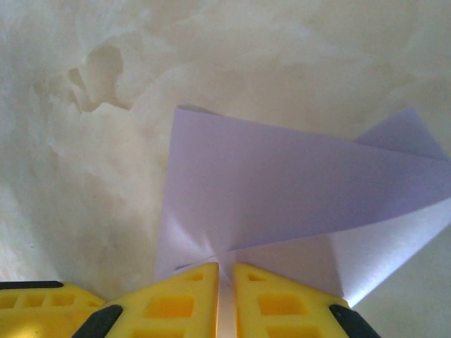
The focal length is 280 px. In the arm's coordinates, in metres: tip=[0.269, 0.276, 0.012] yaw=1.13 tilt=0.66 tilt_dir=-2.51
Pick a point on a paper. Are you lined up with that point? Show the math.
Paper: pixel (329, 213)
Spot straight below the gripper: (230, 273)
Gap right in the picture ≈ 0.031 m
Gap up in the picture ≈ 0.028 m
Picture right, in the arm's axes = (cos(yaw), sin(yaw)) = (cos(1.13), sin(1.13)) = (0.427, 0.904)
Picture up, in the arm's axes = (-sin(yaw), cos(yaw)) = (-0.904, 0.427)
Move = gap right · picture right + gap up · picture up = 0.031 · (0.427, 0.904) + 0.028 · (-0.904, 0.427) = (-0.012, 0.040) m
New position = tip + move = (0.269, 0.276) + (-0.012, 0.040) = (0.257, 0.316) m
Distance to move = √((-0.012)² + 0.040²) = 0.042 m
Lined up (within 0.02 m)? 0.042 ≥ 0.02, so no
